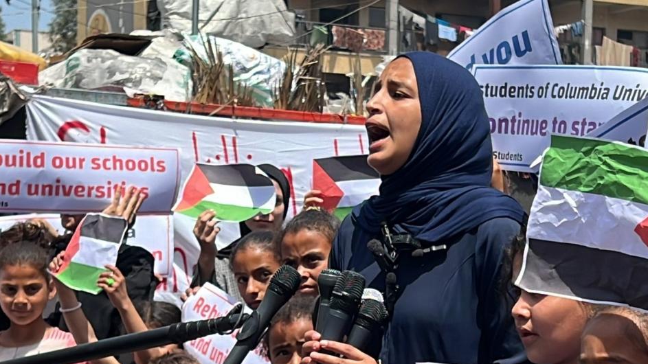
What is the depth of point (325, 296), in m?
2.711
